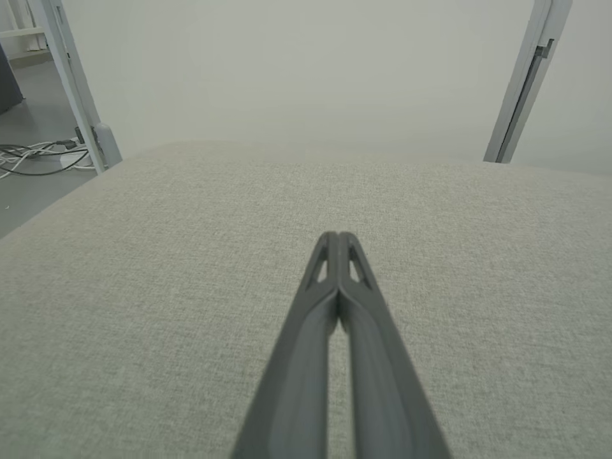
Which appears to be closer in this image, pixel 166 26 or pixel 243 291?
pixel 243 291

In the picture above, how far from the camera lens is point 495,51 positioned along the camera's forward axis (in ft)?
1.826

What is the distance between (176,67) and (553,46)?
81.3 centimetres

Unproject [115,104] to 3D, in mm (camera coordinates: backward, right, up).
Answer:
(-869, -501, 332)

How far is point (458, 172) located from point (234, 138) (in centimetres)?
60.8

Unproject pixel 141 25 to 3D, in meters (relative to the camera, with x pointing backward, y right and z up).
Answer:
(-0.717, -0.366, 0.457)

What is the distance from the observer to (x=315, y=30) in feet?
2.042

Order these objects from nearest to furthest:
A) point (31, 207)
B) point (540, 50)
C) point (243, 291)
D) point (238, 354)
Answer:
1. point (238, 354)
2. point (243, 291)
3. point (540, 50)
4. point (31, 207)

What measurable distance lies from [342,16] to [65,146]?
126.7cm

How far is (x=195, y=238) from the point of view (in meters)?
0.274

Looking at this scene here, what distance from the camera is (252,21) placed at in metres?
0.647

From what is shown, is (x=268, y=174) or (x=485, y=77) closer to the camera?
(x=268, y=174)

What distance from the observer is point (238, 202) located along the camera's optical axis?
1.040 ft

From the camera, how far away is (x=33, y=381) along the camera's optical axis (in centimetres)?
18.5

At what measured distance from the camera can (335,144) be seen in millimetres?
757

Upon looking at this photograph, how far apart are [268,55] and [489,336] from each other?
69.5 cm

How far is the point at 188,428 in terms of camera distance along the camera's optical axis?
16.2 cm

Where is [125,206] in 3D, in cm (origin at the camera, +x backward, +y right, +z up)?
(-32.8, -17.6, 2.3)

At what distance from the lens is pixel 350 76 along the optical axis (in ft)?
2.158

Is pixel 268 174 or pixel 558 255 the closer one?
pixel 558 255

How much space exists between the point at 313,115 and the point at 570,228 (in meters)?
0.591

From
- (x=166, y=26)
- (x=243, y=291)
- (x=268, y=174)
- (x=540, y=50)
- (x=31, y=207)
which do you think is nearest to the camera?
(x=243, y=291)
